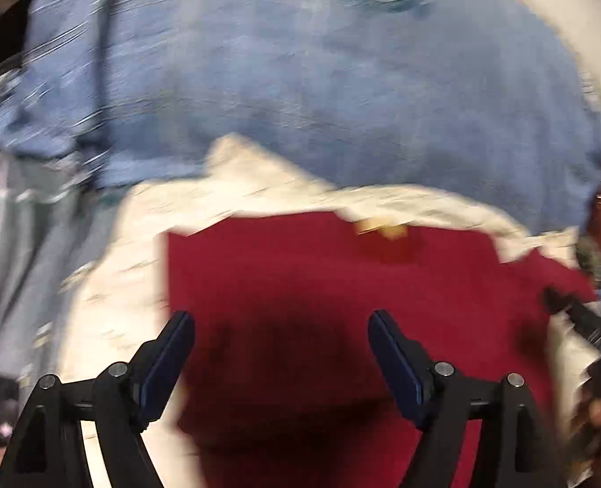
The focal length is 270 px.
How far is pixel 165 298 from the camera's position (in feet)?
0.62

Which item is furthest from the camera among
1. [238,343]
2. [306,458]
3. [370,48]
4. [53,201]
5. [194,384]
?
[370,48]

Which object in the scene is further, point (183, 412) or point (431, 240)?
point (431, 240)

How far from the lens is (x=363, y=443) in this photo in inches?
5.46

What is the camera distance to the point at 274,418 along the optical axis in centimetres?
14.4

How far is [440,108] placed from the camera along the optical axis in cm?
29.6

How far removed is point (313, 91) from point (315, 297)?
22.7 centimetres

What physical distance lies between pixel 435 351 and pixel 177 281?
220 millimetres

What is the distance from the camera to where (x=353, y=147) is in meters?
0.31

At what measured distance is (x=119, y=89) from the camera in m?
0.25

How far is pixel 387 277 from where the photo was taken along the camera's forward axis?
252 millimetres

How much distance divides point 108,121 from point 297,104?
24.2 cm

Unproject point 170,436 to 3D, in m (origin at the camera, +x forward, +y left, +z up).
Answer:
(0.126, 0.078, -0.121)

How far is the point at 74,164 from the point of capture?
0.785ft

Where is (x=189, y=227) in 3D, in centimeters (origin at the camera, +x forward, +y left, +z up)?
(25.8, 11.0, 1.7)

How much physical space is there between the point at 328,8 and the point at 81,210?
0.38m

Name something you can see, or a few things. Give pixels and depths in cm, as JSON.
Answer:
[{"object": "blue plaid cover", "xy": [294, 82], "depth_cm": 27.3}, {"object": "small tan label", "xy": [383, 227], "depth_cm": 30.6}, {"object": "cream sheet", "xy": [125, 270], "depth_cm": 20.7}]

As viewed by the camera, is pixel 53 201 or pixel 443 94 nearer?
pixel 53 201
